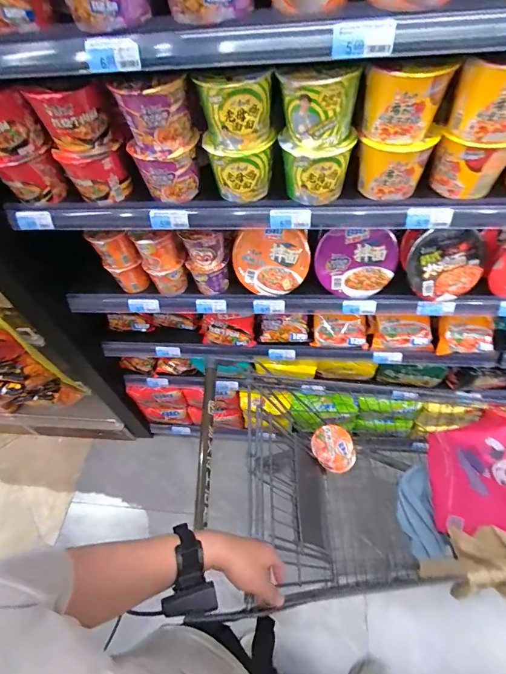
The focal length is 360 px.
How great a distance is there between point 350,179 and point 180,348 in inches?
27.21

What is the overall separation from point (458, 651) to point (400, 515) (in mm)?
607

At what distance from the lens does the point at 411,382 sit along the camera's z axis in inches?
46.49

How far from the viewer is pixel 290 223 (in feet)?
2.317

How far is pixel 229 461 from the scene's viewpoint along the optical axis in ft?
4.843

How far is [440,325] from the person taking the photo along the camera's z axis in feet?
3.254

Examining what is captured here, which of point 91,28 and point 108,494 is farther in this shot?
point 108,494

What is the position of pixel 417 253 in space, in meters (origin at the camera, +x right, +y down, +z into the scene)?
(0.368, -0.186, 0.810)

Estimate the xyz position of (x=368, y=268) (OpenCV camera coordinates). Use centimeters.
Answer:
(27.2, -16.0, 85.0)

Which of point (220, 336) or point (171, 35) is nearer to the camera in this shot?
point (171, 35)

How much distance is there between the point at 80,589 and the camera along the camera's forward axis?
0.448 metres

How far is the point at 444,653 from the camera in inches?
46.82

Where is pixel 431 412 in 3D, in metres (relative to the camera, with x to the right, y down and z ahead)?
(0.614, 0.260, 1.249)

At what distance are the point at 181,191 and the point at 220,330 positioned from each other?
455mm

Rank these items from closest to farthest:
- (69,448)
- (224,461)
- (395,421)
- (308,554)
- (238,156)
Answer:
(238,156) < (308,554) < (395,421) < (224,461) < (69,448)

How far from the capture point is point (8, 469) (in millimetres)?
1686

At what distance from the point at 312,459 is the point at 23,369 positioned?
86.5cm

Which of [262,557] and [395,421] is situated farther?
[395,421]

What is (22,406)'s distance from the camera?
5.166ft

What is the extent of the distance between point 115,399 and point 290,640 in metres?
1.099

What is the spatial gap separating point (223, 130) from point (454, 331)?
2.577 ft

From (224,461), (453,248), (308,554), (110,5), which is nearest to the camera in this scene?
(110,5)

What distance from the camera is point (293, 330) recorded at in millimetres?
1065
